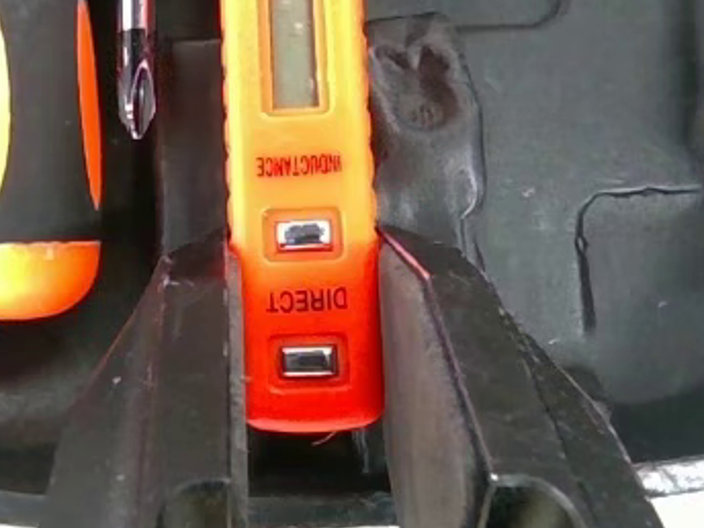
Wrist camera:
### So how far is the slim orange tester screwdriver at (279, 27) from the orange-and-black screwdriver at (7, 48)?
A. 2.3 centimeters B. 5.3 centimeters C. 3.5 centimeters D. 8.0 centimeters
C

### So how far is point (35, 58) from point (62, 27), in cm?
0.6 centimeters

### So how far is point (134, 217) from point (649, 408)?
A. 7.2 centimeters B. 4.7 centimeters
A

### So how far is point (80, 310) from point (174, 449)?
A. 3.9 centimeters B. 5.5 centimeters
B

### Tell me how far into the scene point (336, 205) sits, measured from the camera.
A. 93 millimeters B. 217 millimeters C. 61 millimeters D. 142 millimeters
A

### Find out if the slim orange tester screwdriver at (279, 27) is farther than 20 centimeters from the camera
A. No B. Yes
A

